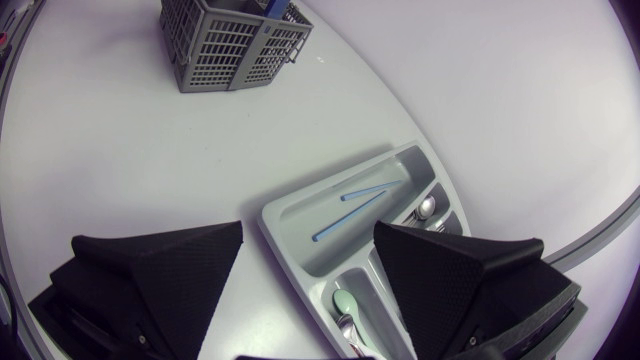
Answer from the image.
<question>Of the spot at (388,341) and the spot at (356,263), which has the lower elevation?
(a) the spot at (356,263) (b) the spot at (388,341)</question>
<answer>(b)</answer>
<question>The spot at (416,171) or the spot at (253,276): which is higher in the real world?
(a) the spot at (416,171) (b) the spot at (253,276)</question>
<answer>(a)</answer>
